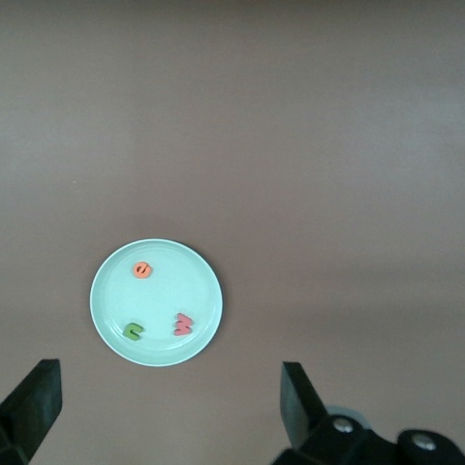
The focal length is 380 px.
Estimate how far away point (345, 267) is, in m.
0.569
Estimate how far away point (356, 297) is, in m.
0.574
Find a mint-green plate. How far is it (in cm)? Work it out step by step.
Location: (182, 285)
Opposite edges: (90, 302), (222, 302)
Size in pixels = 222 − 90 = 132 px
Physical size ≈ 19.8 cm
Depth = focal length × physical size / size in pixels = 380 × 19.8 / 132 = 57.0 cm
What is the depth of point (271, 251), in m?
0.569
